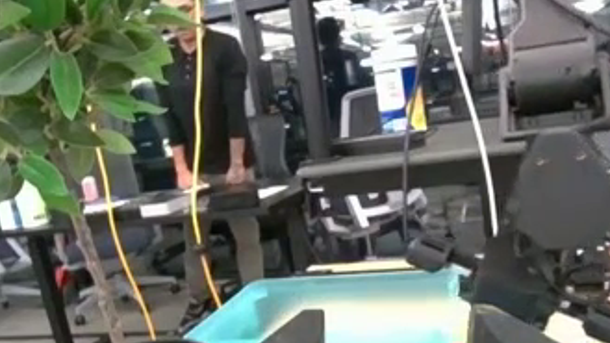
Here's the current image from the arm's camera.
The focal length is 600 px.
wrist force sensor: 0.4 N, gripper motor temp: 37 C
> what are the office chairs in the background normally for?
They're for sitting on, usually while working at a desk.
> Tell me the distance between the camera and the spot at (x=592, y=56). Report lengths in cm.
43.7 centimeters
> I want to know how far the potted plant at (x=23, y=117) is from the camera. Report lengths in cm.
34.1 centimeters
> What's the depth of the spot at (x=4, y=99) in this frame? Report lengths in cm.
33.5 centimeters
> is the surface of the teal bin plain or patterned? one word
Plain
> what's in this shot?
A cluttered workspace with a person in a dark top standing at a desk, a leafy green plant on the left, hanging cables, and a light blue bin in front of dark gripper parts.
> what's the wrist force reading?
The wrist force sensor reads 0.4 N.
